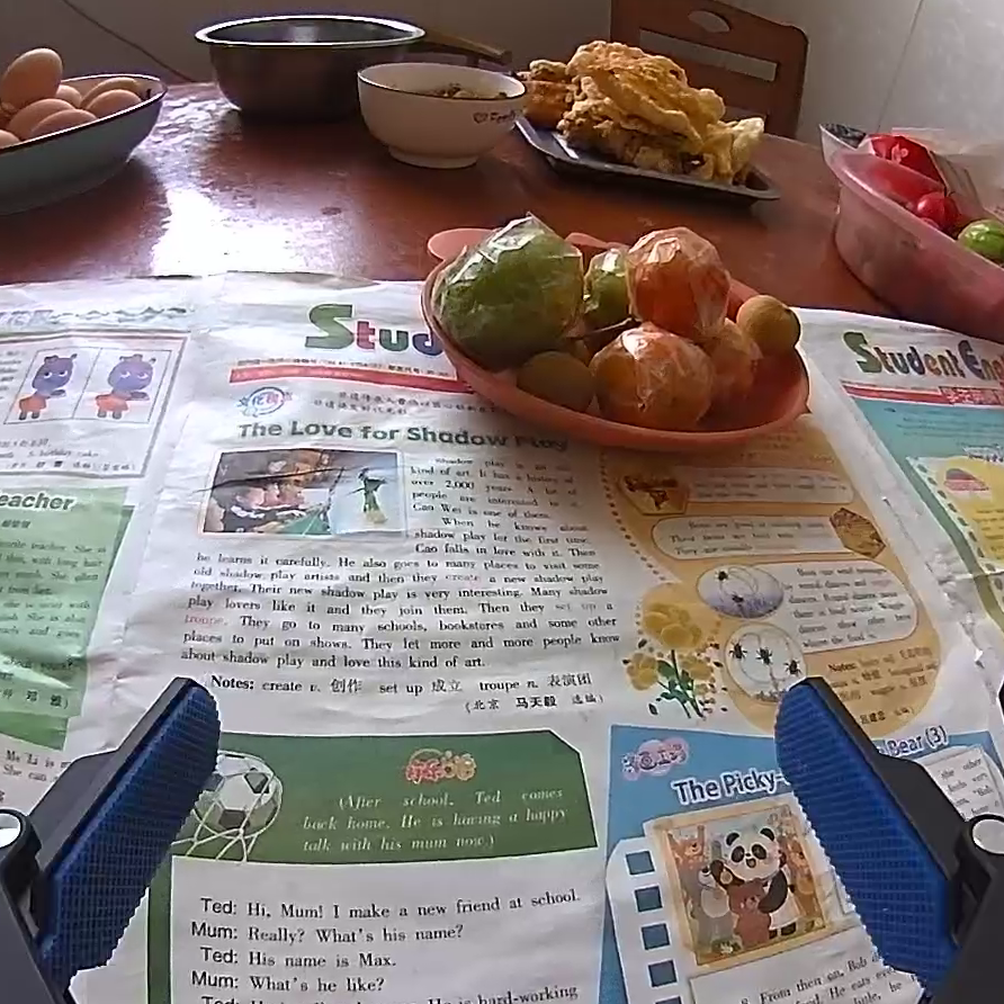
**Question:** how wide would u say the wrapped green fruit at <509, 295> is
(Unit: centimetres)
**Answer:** 5.2 cm

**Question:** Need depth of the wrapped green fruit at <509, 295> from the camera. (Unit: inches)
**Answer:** 8.5 in

